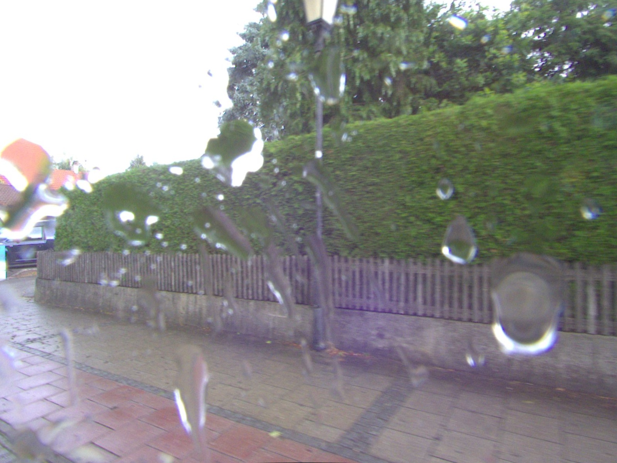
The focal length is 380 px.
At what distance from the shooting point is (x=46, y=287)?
818 cm

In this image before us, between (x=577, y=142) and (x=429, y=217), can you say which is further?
(x=429, y=217)

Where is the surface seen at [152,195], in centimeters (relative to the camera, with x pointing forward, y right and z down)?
(626, -260, -57)

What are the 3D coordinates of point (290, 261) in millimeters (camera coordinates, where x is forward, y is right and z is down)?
(4736, -225, 365)

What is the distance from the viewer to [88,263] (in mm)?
7322

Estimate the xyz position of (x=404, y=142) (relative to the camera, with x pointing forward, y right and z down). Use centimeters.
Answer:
(401, 101, -90)

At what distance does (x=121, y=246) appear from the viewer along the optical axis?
6.75 meters

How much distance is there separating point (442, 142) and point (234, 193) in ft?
9.19

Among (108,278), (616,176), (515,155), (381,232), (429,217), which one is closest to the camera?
(616,176)

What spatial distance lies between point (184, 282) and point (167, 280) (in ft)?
1.15

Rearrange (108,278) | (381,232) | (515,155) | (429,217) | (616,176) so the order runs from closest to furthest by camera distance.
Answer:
1. (616,176)
2. (515,155)
3. (429,217)
4. (381,232)
5. (108,278)

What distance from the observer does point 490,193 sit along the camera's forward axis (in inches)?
139

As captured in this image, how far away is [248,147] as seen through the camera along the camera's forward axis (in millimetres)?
5348

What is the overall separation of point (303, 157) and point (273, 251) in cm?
123

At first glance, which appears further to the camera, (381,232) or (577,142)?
(381,232)

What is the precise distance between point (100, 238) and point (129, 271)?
116 cm

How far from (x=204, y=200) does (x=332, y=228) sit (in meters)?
2.21

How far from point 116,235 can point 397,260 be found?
17.4 ft

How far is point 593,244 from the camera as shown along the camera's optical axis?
10.3 ft

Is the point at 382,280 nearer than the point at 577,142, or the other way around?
the point at 577,142

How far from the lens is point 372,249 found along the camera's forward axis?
4.16 m

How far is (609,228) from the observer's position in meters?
3.07

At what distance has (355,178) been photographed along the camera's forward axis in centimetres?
423
